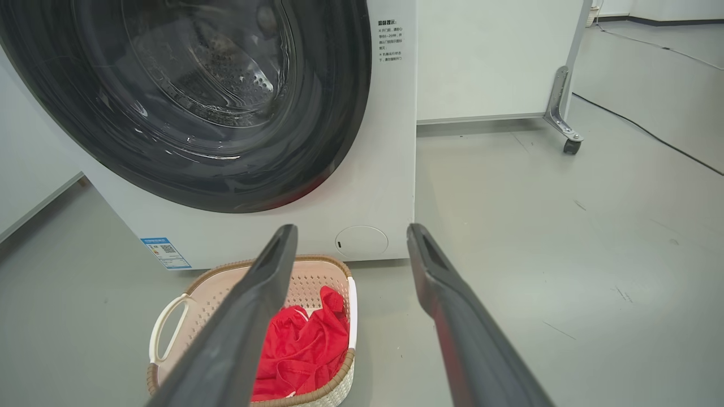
depth of point <536, 210> (centimetres): 72.0
point <279, 379> depth (centimetres): 41.9
farther target (point <163, 270>, point <664, 133>): point <664, 133>
larger camera distance point <466, 115> or point <245, 316>: point <466, 115>
depth to point <502, 247> (centimetres): 63.8
point <502, 247> / point <664, 133> distance (centimetres): 81.0
point <536, 210> distance from point <466, 115> (centimetres): 47.6
